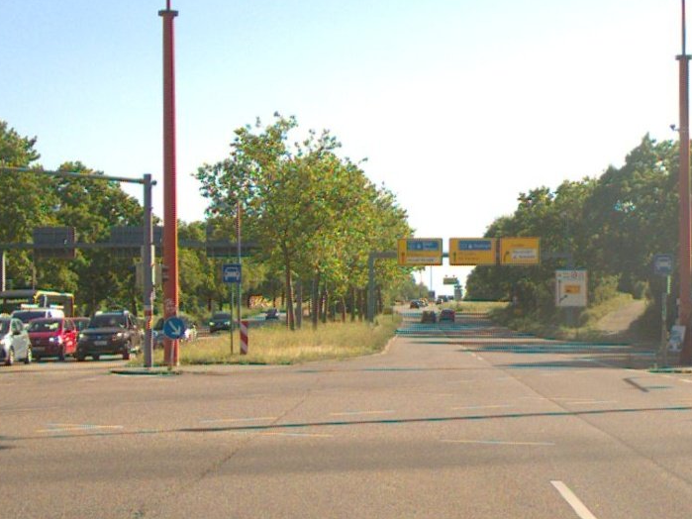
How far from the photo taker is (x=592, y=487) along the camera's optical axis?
14.6m

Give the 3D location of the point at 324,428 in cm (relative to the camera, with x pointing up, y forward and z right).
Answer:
(-222, 2194, -30)

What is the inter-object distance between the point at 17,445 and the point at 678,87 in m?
39.6

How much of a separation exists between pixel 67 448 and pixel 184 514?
21.1 feet

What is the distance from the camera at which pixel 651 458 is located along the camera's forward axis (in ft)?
58.1

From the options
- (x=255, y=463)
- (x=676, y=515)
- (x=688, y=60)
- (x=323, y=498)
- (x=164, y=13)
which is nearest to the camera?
(x=676, y=515)

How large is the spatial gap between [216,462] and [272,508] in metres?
4.02

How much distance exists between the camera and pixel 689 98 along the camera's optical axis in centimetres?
5490

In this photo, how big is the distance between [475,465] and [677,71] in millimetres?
40255

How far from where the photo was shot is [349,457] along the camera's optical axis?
17.7 m

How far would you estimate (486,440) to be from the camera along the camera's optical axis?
65.7ft

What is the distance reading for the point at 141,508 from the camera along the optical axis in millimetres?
12945

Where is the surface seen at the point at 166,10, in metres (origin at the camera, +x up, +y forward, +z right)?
(7.10, 48.39, -5.34)

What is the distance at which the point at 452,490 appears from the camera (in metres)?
14.4

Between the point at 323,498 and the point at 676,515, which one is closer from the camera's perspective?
the point at 676,515

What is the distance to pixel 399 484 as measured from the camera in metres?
14.9

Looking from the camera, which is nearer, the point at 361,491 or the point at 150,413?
the point at 361,491

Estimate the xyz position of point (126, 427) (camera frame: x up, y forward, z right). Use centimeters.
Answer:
(-222, 2221, -303)

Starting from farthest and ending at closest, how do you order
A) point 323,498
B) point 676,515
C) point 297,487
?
point 297,487, point 323,498, point 676,515

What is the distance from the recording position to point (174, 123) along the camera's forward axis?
4833 centimetres

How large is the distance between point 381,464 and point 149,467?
2.43m

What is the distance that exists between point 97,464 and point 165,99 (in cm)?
3222

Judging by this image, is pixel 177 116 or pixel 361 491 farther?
pixel 177 116
